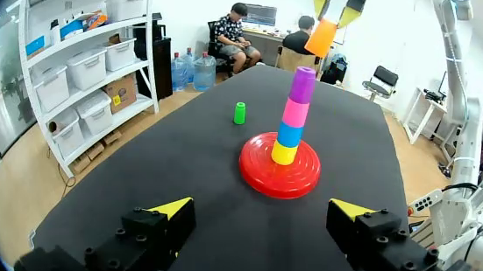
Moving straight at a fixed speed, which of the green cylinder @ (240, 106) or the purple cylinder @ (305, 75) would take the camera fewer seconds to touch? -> the purple cylinder
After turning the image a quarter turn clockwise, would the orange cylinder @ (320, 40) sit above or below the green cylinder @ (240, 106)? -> below
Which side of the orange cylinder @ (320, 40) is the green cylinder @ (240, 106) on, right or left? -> left
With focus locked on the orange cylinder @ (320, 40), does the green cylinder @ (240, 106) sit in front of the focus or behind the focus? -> behind the focus
